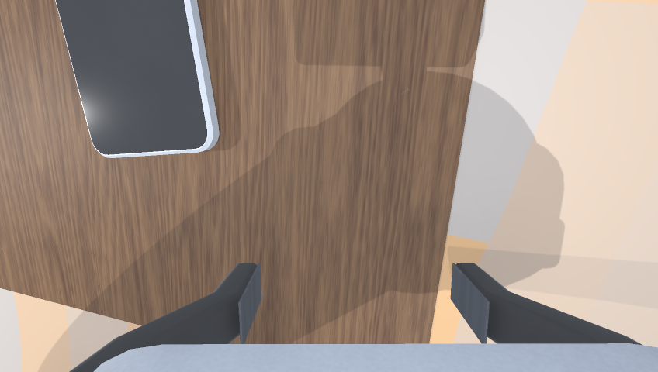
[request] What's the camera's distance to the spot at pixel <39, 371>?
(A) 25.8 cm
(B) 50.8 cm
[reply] (A)
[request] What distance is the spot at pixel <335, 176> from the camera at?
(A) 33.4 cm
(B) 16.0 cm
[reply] (B)
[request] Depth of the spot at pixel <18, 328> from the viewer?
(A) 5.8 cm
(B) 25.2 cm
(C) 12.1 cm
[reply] (B)
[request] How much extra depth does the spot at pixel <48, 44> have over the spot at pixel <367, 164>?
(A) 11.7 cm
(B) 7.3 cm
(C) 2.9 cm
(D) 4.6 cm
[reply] (C)
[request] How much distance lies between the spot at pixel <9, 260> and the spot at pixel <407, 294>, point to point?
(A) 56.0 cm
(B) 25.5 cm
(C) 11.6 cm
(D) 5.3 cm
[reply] (B)
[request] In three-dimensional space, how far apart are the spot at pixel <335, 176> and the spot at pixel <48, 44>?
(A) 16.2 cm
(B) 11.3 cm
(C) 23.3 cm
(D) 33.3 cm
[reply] (A)
